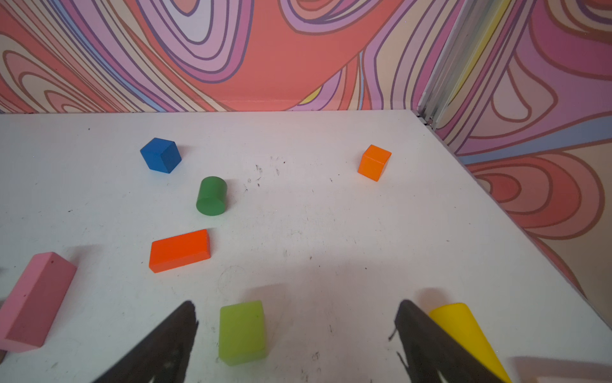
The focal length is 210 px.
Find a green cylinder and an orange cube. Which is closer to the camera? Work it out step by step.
Green cylinder: pixel (212, 195), depth ~ 23.2 cm
Orange cube: pixel (374, 162), depth ~ 28.1 cm
Depths: 23.2 < 28.1
Closer: green cylinder
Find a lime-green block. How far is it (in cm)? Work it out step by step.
Location: (241, 332)
Opposite edges: (219, 336), (265, 331)
Apparent span = sqrt((265 - 219)**2 + (336 - 331)**2) = 46 px
True span ~ 3.2 cm
Depth = focal length * true span / apparent span = 210 * 3.2 / 46 = 14.6 cm
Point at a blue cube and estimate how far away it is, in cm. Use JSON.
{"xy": [161, 154], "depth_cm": 27.1}
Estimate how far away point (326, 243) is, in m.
0.229
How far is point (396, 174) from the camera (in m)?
0.307
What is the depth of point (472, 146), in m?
0.389
